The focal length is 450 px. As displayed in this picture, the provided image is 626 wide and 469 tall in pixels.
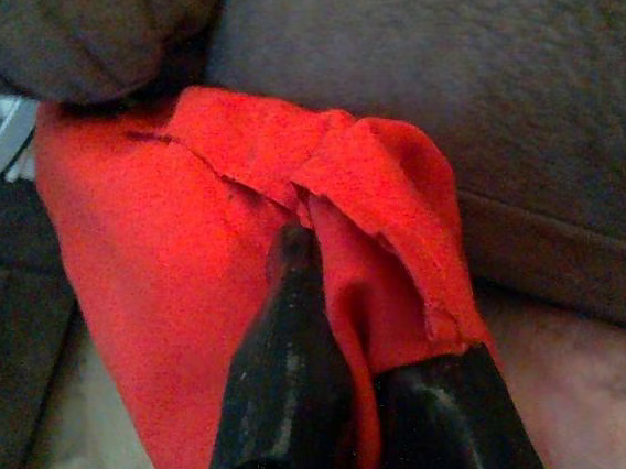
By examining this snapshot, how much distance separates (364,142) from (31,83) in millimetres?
146

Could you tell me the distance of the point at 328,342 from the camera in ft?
0.200

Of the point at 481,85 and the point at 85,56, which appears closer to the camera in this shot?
the point at 481,85

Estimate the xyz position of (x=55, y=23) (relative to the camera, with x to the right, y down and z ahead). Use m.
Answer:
(-0.088, -0.072, 0.150)

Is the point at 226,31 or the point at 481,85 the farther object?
the point at 226,31

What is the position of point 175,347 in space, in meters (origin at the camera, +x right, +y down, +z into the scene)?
(-0.036, 0.029, 0.117)

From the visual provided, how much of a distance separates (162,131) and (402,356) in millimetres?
132

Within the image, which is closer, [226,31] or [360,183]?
[360,183]

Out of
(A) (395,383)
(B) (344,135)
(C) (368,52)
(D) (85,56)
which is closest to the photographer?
(A) (395,383)

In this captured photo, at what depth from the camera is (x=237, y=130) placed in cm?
13.8

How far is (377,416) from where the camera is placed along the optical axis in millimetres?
61

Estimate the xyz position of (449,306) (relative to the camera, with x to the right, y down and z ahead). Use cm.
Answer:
(1.9, 1.0, 6.1)

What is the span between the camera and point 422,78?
0.356ft

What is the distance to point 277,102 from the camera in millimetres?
143

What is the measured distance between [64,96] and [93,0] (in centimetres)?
4.2

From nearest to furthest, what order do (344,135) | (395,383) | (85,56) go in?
(395,383), (344,135), (85,56)

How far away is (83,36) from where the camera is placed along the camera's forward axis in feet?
0.510

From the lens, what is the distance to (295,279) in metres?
0.069

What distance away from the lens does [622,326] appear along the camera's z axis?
160mm

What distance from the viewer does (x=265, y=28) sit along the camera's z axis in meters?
0.149

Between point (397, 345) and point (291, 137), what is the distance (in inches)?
2.93

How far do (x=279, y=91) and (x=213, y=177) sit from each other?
0.133ft

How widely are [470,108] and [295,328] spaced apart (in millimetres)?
72
